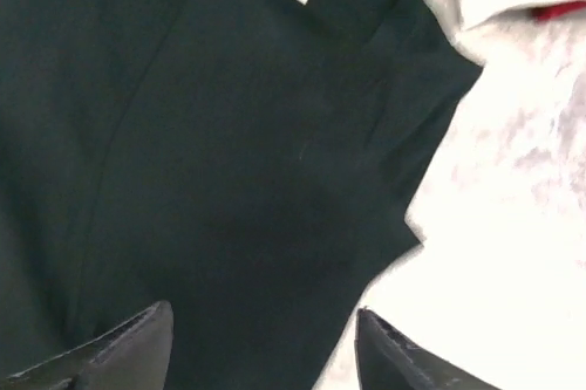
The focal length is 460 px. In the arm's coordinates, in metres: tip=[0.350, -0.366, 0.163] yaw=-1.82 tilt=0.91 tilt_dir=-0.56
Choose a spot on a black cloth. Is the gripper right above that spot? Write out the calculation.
Black cloth: pixel (213, 148)
Where the gripper would land: (187, 285)
Gap right in the image ≈ 0.015 m
Gap up in the image ≈ 0.084 m
Image right, in the arm's axes = (cos(yaw), sin(yaw)) = (cos(-1.82), sin(-1.82)) = (-0.247, -0.969)
Image up, in the arm's axes = (-sin(yaw), cos(yaw)) = (0.969, -0.247)
Move = gap right · image right + gap up · image up = 0.015 · (-0.247, -0.969) + 0.084 · (0.969, -0.247) = (0.078, -0.035) m
New position = tip + move = (0.350, -0.366) + (0.078, -0.035) = (0.428, -0.401) m
Distance to move = √(0.078² + (-0.035)²) = 0.085 m
Lined up (within 0.02 m)? 0.085 ≥ 0.02, so no
